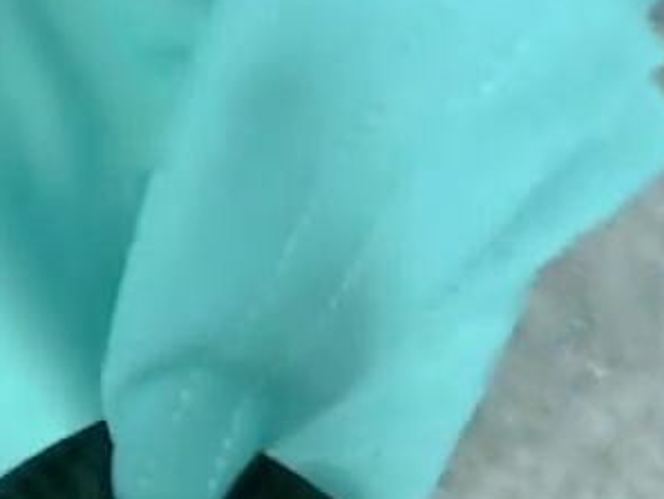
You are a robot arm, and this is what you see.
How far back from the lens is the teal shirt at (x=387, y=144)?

4.4 inches

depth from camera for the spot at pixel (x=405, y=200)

4.5 inches

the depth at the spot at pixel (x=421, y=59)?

4.3 inches

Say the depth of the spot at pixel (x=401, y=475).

5.4 inches

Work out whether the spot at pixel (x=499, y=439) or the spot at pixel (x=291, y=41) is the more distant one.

the spot at pixel (x=499, y=439)

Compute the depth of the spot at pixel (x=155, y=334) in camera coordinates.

4.5 inches

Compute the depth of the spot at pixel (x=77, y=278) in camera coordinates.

5.2 inches

